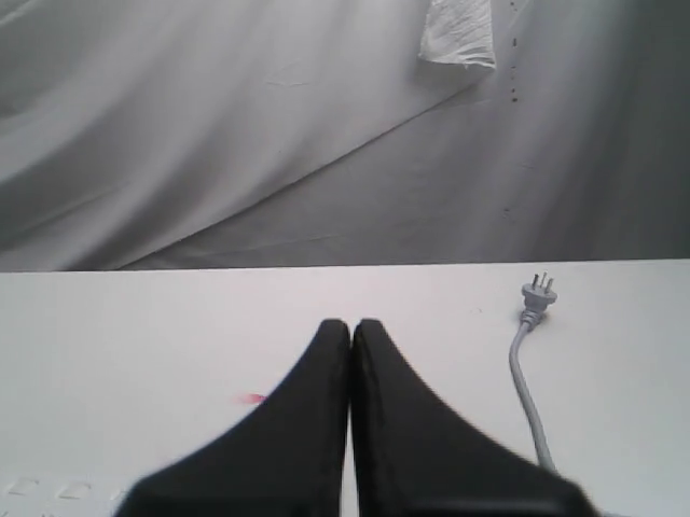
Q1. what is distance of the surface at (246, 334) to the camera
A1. 589 millimetres

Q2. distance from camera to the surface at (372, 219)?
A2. 1290 millimetres

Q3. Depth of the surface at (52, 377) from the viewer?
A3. 547 millimetres

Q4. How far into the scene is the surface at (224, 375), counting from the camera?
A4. 519 millimetres

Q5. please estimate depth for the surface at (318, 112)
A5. 1208 millimetres

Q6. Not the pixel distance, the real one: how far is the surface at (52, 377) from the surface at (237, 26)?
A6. 860 millimetres

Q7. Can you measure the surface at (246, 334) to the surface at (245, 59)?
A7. 785 millimetres

